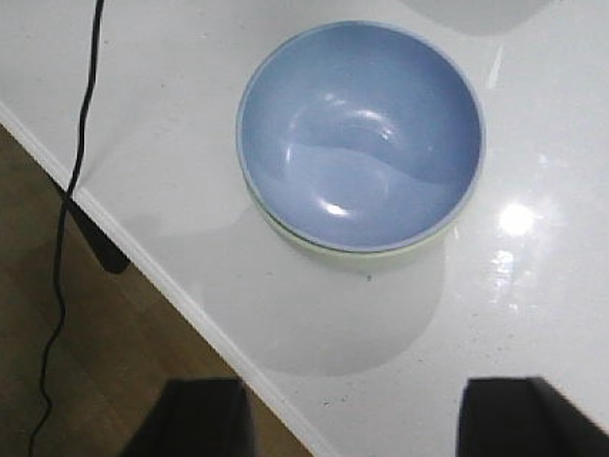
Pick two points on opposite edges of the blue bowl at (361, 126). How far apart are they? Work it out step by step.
Physical size: about 13.3 cm
Edge pixels: (237, 137), (482, 137)
Apparent size = 482 - 237 = 245 px
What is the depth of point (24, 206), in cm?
137.6
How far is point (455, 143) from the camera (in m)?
0.41
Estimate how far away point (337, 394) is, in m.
0.38
